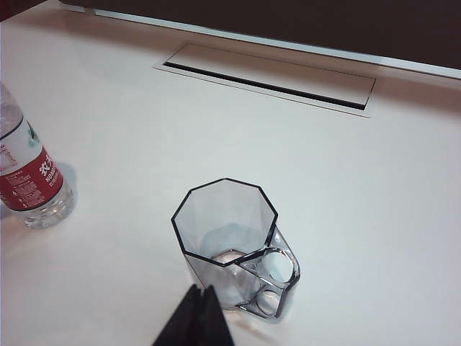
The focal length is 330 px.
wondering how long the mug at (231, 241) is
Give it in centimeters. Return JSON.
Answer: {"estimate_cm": 13.6}
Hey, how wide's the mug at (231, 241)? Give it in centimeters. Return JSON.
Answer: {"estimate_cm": 7.9}
